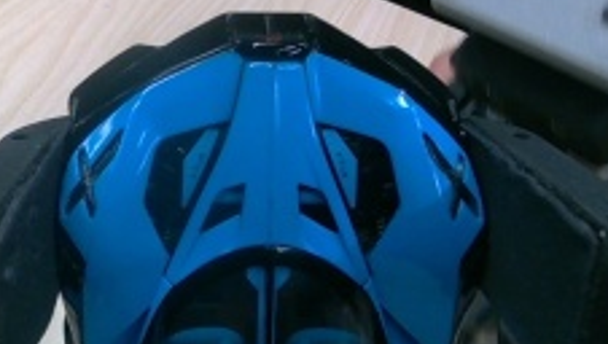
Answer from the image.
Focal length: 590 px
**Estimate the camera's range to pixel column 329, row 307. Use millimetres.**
78mm.

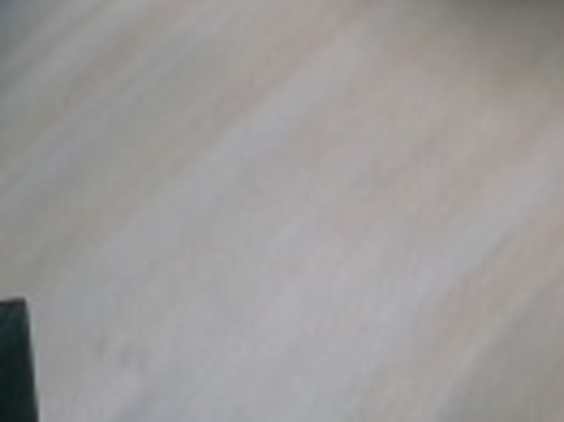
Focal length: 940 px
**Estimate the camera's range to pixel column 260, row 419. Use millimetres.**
122mm.

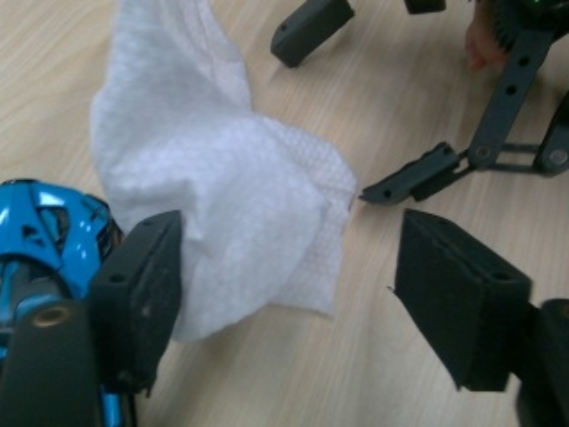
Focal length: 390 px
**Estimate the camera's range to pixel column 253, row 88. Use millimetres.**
190mm.

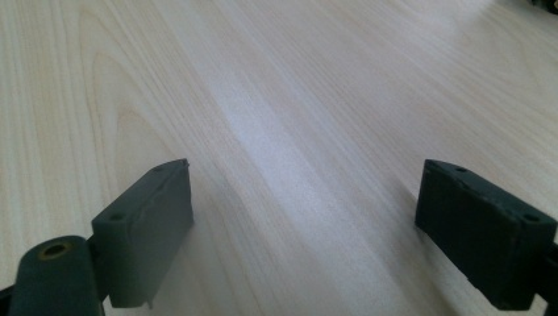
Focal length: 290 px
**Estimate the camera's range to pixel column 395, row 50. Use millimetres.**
143mm.

